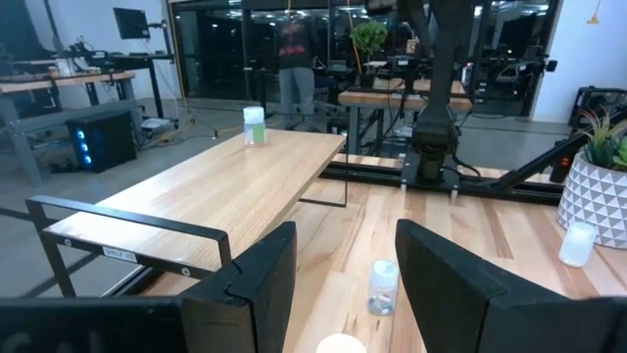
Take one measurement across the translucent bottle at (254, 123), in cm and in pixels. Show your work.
Actual size ≈ 6.3 cm
Endpoints: (254, 107), (255, 146)
Size in the image = √((255 - 254)² + (146 - 107)²) = 39 px
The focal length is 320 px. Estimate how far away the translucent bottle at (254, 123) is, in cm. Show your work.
Depth = focal length · actual size / size in the image = 320 · 6.3 / 39 = 51.7 cm
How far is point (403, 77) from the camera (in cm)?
202.1
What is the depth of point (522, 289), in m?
0.06
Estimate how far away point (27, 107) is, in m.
2.97
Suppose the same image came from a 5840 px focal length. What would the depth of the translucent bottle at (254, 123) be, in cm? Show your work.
Depth = focal length · actual size / size in the image = 5840 · 6.3 / 39 = 943.4 cm
